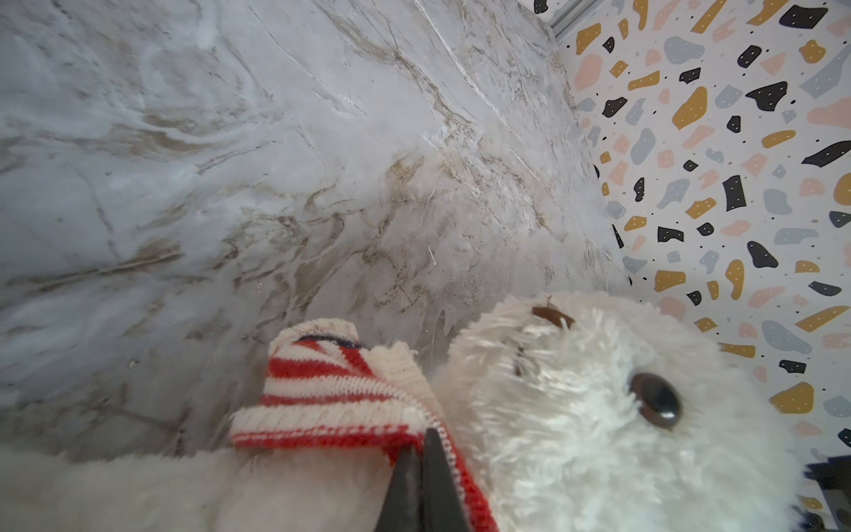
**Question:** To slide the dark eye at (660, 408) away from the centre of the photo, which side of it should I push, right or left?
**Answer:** left

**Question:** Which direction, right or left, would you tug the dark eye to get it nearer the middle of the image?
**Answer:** left

